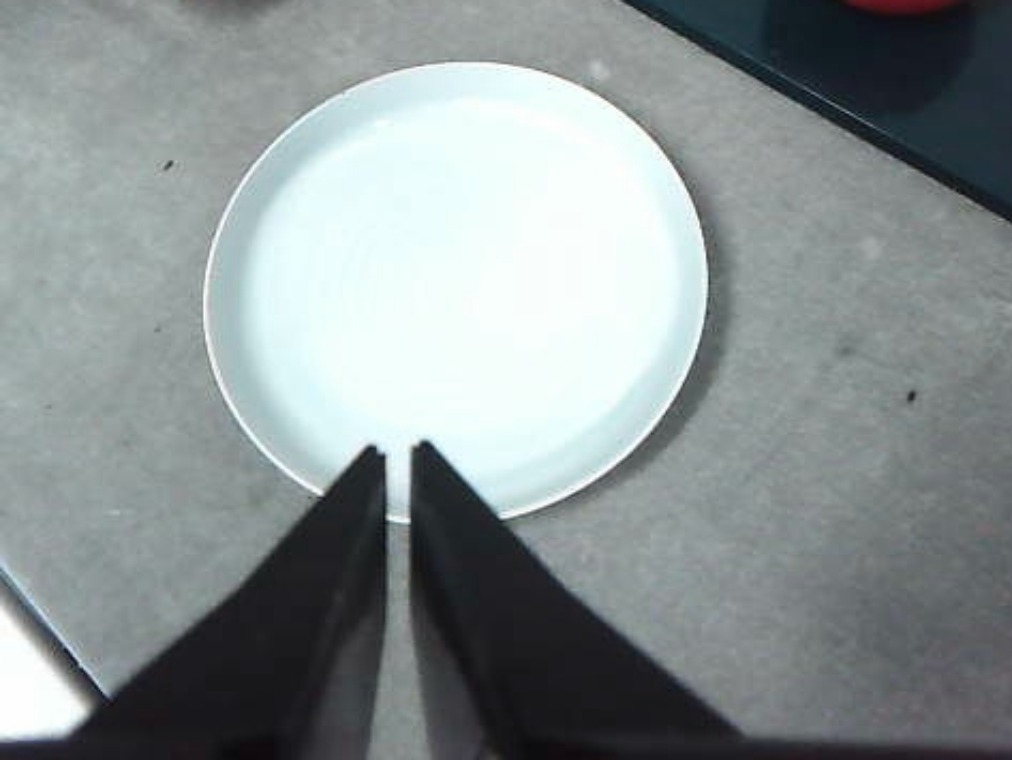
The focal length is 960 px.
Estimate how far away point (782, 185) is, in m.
0.36
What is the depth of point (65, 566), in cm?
35.0
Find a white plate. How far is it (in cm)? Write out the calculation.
Location: (458, 257)
Opposite edges: (203, 299), (708, 280)
Size in the image = √((708 - 203)² + (299 - 280)²) = 505 px
Physical size ≈ 18.5 cm
Depth = focal length × physical size / size in the image = 960 × 18.5 / 505 = 35.2 cm
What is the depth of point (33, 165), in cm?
43.2
